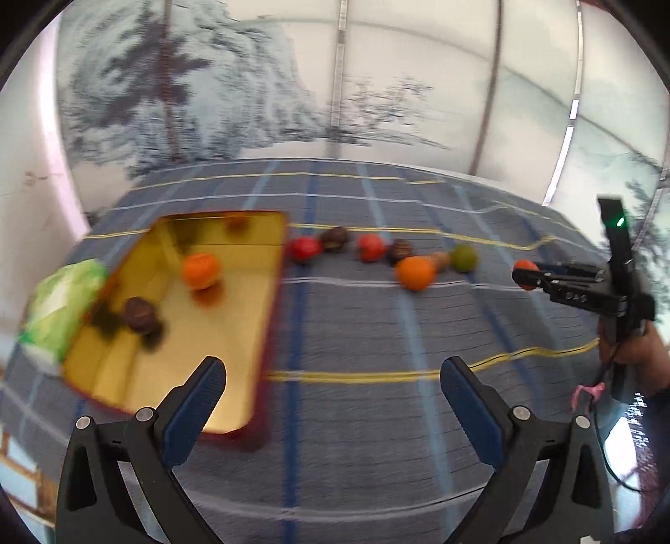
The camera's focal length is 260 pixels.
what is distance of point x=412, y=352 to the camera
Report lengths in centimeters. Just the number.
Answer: 21.3
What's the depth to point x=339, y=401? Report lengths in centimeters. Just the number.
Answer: 17.8
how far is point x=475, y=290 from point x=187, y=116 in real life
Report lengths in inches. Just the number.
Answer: 31.7
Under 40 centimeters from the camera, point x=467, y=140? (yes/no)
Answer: no
